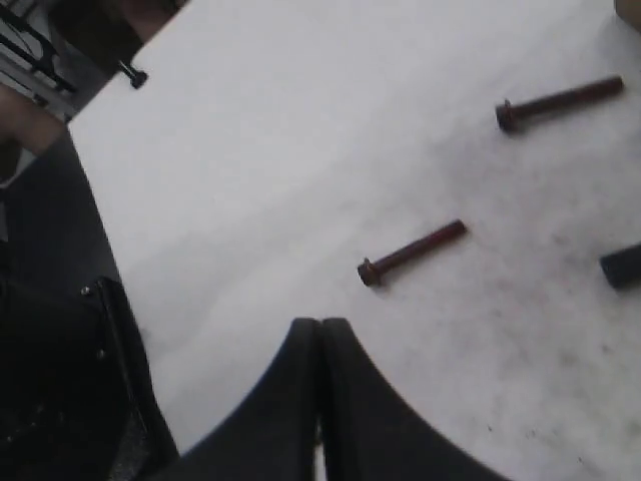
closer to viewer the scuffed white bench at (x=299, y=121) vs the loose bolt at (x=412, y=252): the loose bolt
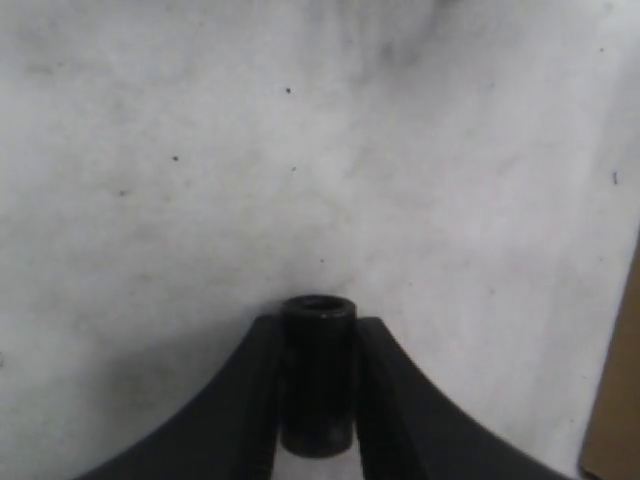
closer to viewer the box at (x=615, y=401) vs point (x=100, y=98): point (x=100, y=98)
